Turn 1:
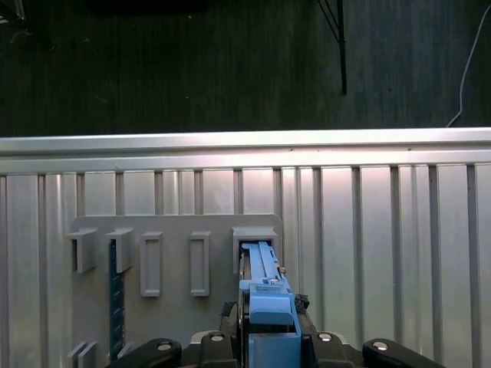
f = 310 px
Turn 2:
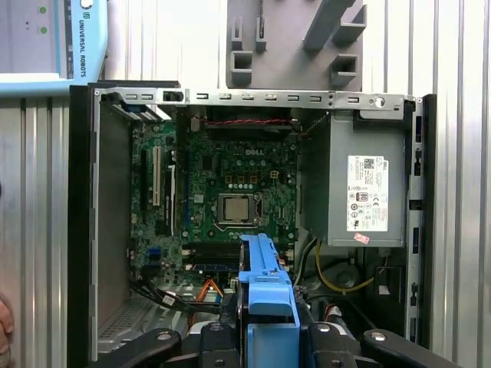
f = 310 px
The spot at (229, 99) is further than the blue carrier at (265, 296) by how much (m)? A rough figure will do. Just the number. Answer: 0.16
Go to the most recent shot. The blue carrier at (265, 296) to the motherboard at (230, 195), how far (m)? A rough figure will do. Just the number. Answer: 0.32
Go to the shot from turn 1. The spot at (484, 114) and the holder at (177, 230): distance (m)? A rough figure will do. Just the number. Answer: 1.34
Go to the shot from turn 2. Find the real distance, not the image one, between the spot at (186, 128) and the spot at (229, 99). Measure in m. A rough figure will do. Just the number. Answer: 0.16
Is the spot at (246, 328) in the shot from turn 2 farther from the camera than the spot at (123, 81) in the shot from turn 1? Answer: No
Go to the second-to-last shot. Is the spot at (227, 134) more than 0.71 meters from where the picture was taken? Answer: No
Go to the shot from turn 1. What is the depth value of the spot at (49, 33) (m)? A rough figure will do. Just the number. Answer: 1.11
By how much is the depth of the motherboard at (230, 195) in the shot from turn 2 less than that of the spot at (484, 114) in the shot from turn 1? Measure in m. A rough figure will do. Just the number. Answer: 0.70
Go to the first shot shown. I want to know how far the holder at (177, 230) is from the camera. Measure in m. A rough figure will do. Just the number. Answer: 0.29
